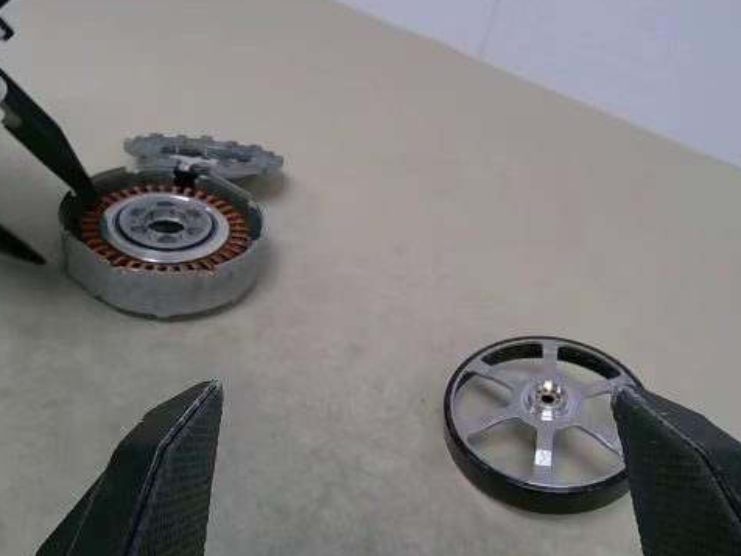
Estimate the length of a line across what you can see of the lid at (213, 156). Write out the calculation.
Actual size ≈ 9.1 cm
Edges: (123, 147), (282, 164)
Size in pixels = sqrt((282 - 123)^2 + (164 - 147)^2) = 160 px
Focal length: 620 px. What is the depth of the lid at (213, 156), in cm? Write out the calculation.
Depth = focal length * actual size / size in pixels = 620 * 9.1 / 160 = 35.3 cm
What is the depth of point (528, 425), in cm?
25.5
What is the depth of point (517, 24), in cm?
61.2
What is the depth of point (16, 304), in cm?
26.7
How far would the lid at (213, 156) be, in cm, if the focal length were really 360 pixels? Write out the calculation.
Depth = focal length * actual size / size in pixels = 360 * 9.1 / 160 = 20.5 cm
